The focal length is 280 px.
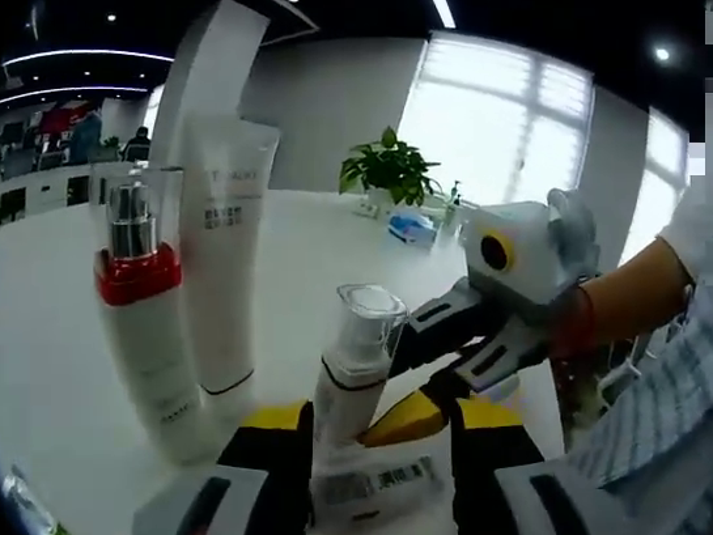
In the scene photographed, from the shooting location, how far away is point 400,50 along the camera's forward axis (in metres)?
2.12

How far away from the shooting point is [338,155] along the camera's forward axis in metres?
2.62

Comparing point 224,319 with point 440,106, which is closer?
point 224,319

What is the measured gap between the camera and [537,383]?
261mm

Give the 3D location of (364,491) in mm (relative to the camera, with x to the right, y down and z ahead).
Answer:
(2, 125, 118)

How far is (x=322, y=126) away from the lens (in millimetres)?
2641

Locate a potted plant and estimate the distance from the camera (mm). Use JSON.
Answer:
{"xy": [387, 169], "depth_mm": 1037}

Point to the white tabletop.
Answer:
[25, 339]

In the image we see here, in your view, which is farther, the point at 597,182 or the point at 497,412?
the point at 597,182

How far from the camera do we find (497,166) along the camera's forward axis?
2.03 m

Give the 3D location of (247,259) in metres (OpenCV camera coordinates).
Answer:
(-0.058, -0.004, 0.140)

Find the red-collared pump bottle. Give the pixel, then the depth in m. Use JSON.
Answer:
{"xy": [144, 319], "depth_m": 0.084}

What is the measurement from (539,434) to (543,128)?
2528 millimetres

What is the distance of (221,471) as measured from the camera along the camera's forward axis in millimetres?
53

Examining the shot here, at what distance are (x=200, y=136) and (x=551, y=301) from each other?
0.653 feet

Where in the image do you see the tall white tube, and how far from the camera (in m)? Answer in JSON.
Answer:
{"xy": [225, 259], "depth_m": 0.126}

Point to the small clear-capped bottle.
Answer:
(351, 364)

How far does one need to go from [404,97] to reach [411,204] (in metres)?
1.71

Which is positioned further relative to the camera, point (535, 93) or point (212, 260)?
point (535, 93)

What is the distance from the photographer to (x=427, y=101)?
7.080 ft

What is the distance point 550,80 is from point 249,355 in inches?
112.99

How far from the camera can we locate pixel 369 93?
235.8cm
